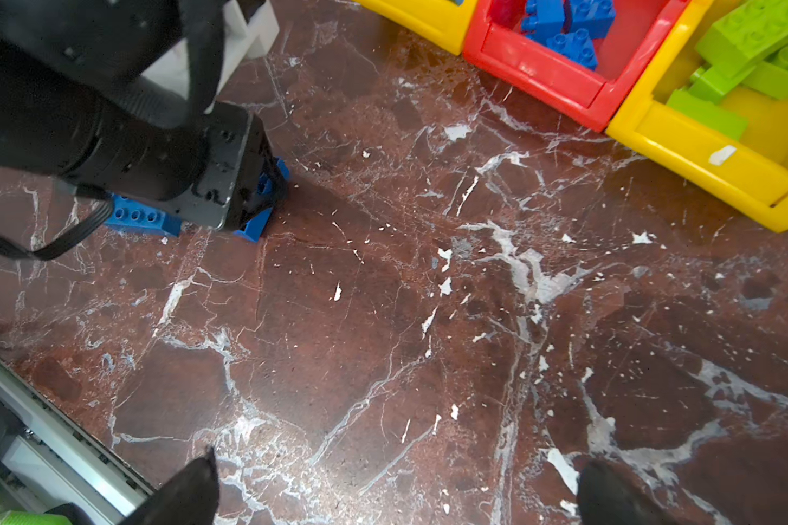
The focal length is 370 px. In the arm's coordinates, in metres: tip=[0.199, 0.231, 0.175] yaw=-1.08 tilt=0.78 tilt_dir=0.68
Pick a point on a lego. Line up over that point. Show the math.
Lego: pixel (592, 10)
Spot straight below the gripper: (432, 420)
Offset right in the picture ≈ 0.137 m
Offset up in the picture ≈ 0.285 m
Picture right, in the arm's axes = (cos(yaw), sin(yaw)) = (cos(-1.08), sin(-1.08)) = (0.471, -0.882)
Picture up, in the arm's axes = (-sin(yaw), cos(yaw)) = (0.882, 0.471)
Move = offset right × picture right + offset up × picture up = 0.137 × (0.471, -0.882) + 0.285 × (0.882, 0.471) = (0.316, 0.013) m
Goal = tip + move = (0.199, 0.231) + (0.316, 0.013) = (0.515, 0.244) m
Length of the move = √(0.316² + 0.013²) = 0.316 m
Lined up before the move (within 0.02 m)? 0.316 ≥ 0.02, so no
